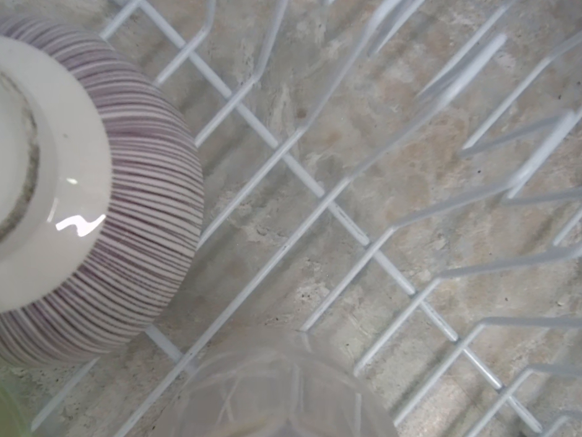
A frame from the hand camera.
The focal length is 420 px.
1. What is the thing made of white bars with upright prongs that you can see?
A dish rack
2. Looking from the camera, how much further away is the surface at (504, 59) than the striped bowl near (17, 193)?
That's about 4 in.
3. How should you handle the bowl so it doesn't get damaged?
Grip it gently but securely and lift it clear of the rack without knocking it, as it could chip or break.
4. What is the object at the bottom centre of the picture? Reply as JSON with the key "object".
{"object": "clear tumbler"}
